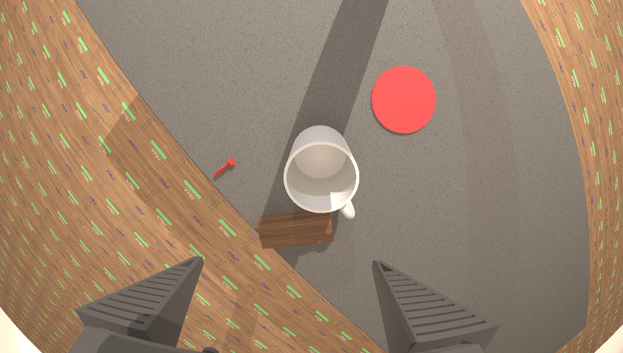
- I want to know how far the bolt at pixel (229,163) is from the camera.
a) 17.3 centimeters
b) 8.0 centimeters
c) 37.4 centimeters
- c
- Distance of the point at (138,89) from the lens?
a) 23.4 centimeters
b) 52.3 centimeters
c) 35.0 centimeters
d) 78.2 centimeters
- c
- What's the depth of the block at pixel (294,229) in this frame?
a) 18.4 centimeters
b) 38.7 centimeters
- b
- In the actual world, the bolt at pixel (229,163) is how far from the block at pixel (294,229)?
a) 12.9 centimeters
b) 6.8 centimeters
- a
